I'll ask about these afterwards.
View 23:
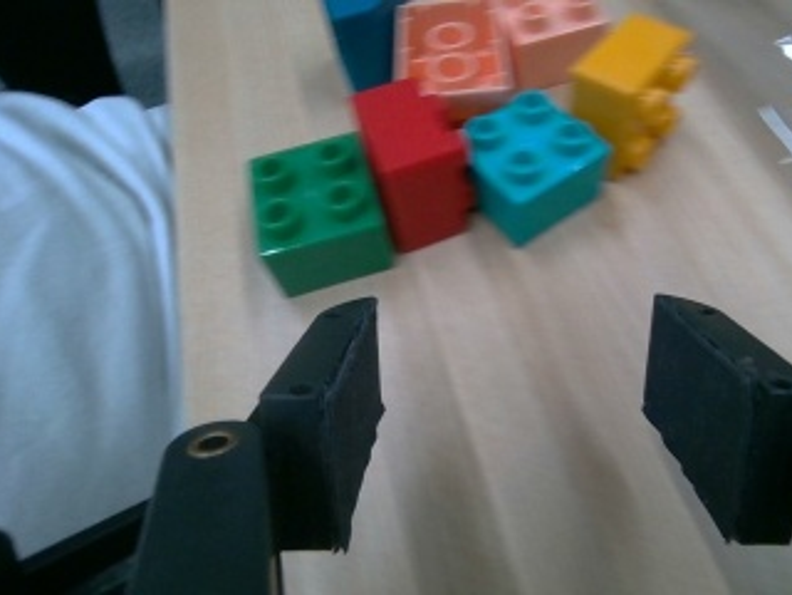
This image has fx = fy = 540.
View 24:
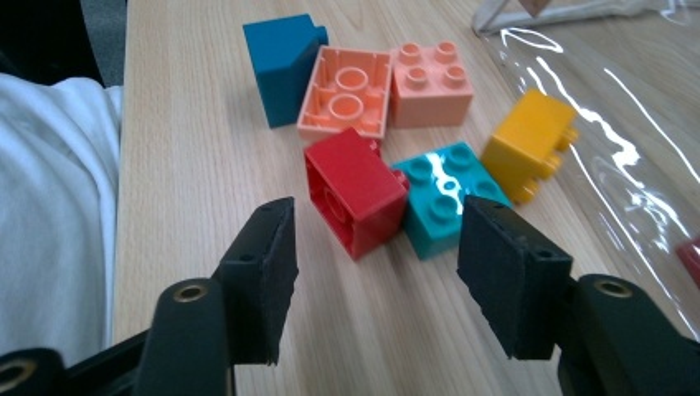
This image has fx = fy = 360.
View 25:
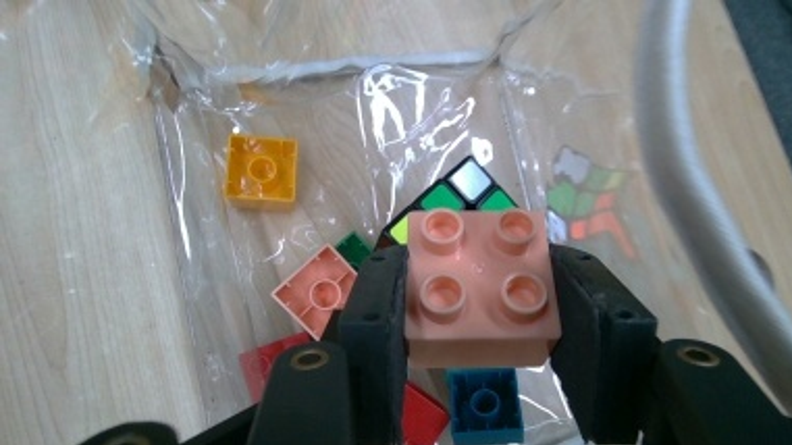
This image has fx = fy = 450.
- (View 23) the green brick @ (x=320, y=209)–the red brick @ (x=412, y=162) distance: 2.8cm
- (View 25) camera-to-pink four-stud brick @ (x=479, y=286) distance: 9.2cm
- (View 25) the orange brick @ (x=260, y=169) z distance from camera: 21.9cm
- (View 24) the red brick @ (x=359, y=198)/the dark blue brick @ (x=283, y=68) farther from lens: The dark blue brick
